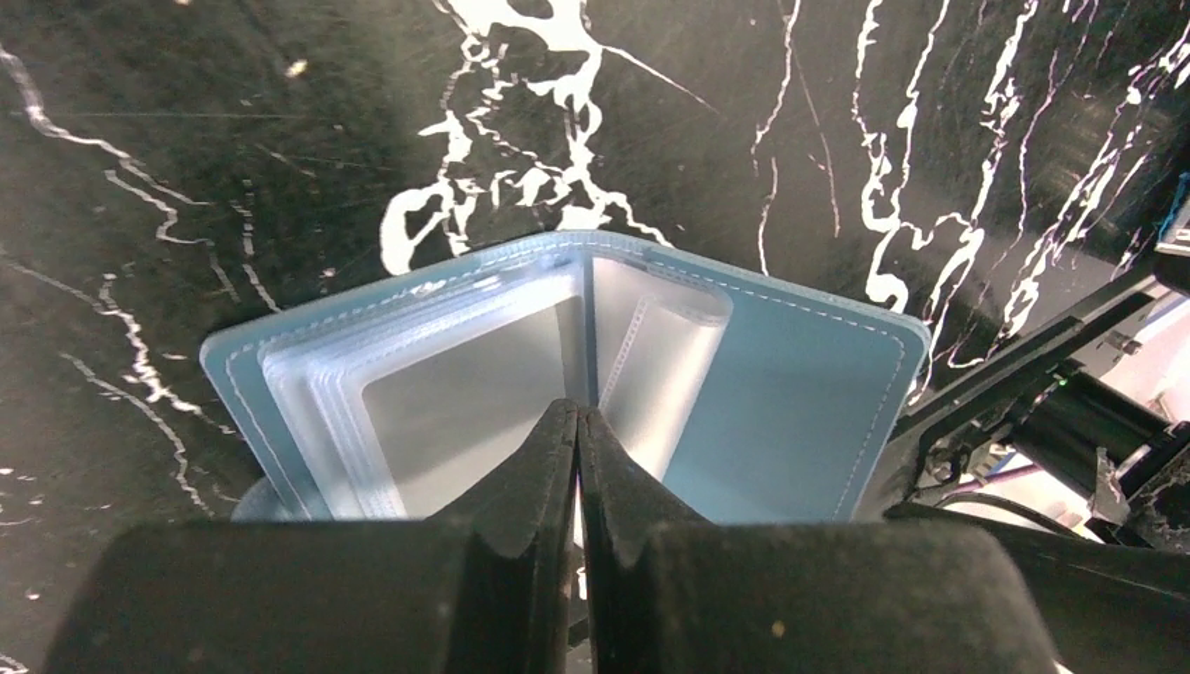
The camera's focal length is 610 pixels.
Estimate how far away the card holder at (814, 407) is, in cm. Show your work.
Real size ~ 14.0 cm
Edges: (205, 374), (912, 378)
Size in pixels = sqrt((912 - 205)**2 + (378 - 374)**2) = 707 px
Distance = focal length * real size / size in pixels = 610 * 14.0 / 707 = 12.1 cm
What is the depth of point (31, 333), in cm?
10.3
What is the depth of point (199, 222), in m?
0.106
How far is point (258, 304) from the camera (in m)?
0.119
